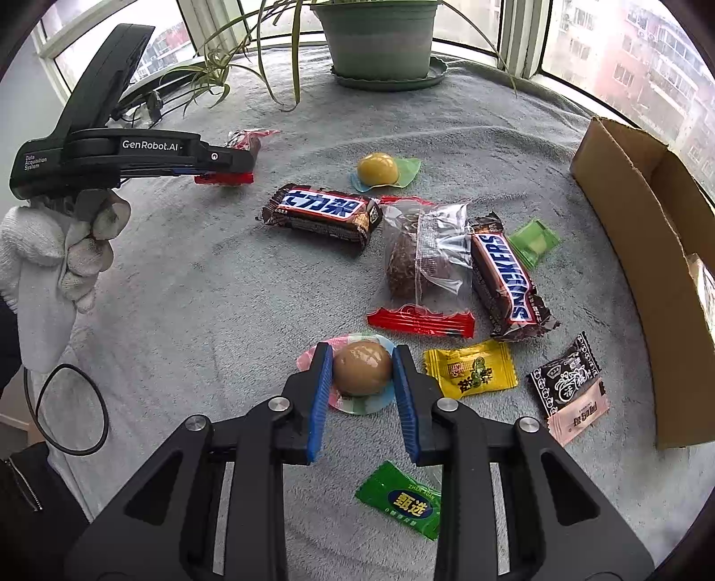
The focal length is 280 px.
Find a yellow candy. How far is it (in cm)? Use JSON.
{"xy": [376, 168], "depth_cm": 17.5}
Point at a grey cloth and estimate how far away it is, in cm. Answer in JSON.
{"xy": [212, 301], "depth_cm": 15.7}
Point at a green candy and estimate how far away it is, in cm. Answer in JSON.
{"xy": [388, 491], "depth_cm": 9.8}
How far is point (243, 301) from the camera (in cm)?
15.5
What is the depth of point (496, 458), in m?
0.061
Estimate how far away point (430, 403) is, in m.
0.080
